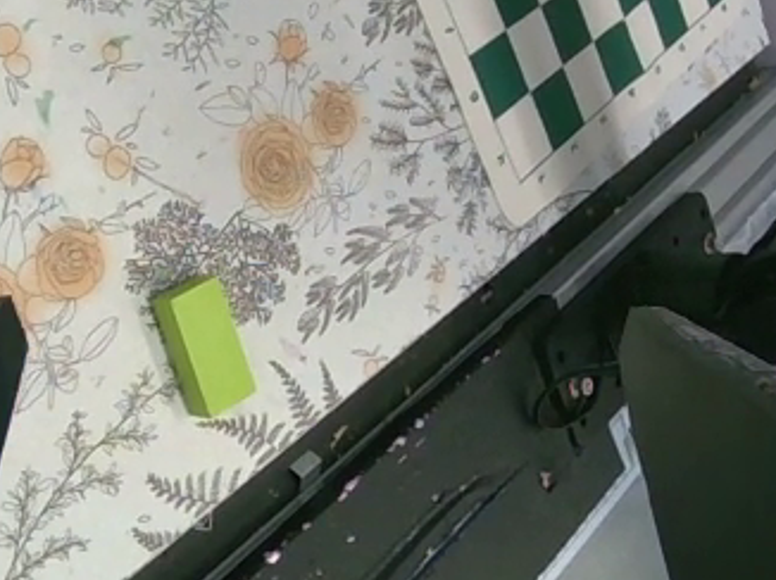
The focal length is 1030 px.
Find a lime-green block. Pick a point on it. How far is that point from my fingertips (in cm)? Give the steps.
Where the fingertips would meet: at (315, 325), depth: about 14.9 cm
Lime-green block: at (196, 322), depth: about 39.1 cm
Forward = object depth - fingertip depth = 39.1 - 14.9 = 24.2 cm
Right of the fingertips: about -4.9 cm
Down from the fingertips: about 2.9 cm
Straight-line distance = sqrt(forward^2 + right^2 + down^2) = sqrt(24.2^2 + (-4.9)^2 + 2.9^2) = 24.9 cm
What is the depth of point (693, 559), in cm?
11.9
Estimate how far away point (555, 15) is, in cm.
58.6
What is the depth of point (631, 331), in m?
0.145
